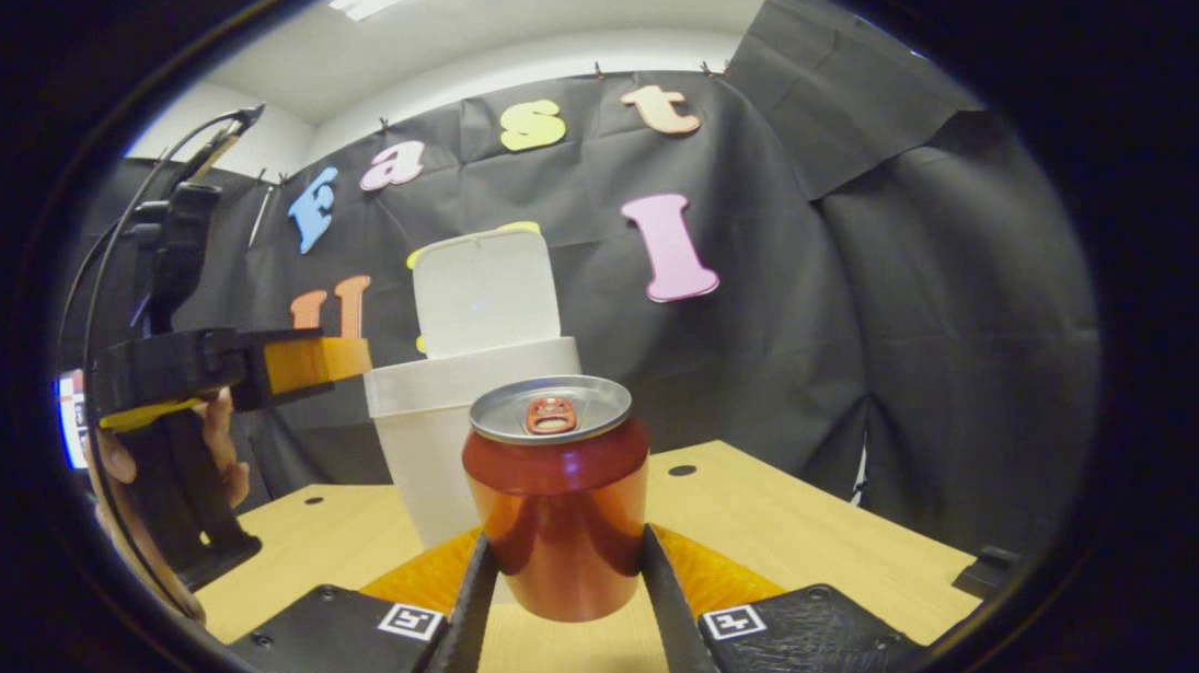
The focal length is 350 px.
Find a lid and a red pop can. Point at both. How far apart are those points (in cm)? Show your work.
Lid: pixel (555, 409), depth ≈ 11.0 cm
Red pop can: pixel (555, 453), depth ≈ 9.5 cm
Offset in the image plane ≈ 1.2 cm
Depth offset = 11.0 - 9.5 = 1.5 cm
Straight-line distance = sqrt(offset in the image plane^2 + depth offset^2) = sqrt(1.2^2 + 1.5^2) = 1.9 cm
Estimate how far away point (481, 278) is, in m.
0.433
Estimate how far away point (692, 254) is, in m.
0.714
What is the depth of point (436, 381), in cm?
26.0
